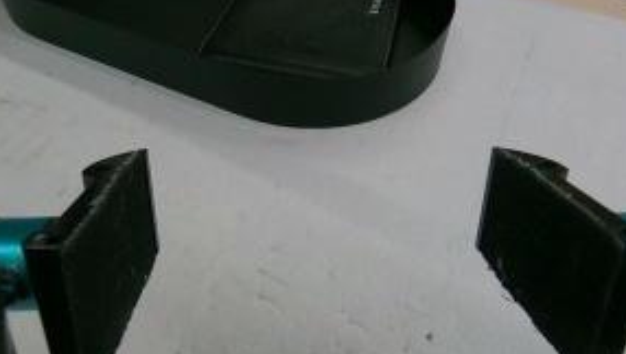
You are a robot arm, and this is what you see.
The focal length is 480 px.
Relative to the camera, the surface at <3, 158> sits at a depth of 21 centimetres.
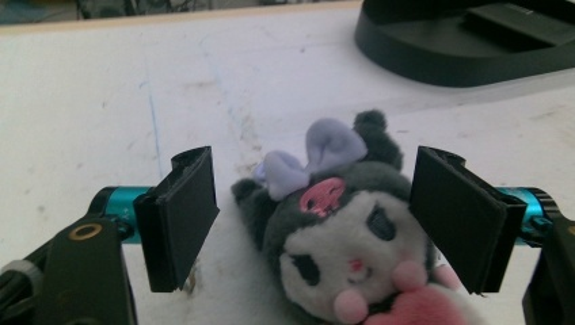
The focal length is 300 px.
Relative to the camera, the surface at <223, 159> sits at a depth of 19 centimetres.
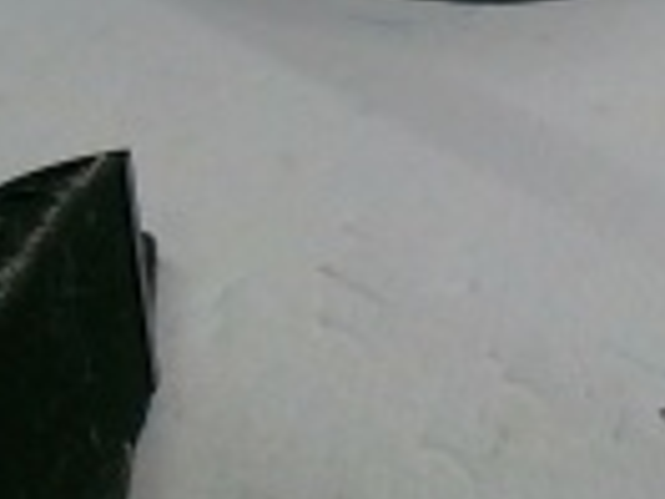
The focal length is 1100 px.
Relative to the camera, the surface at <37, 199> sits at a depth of 10 centimetres.
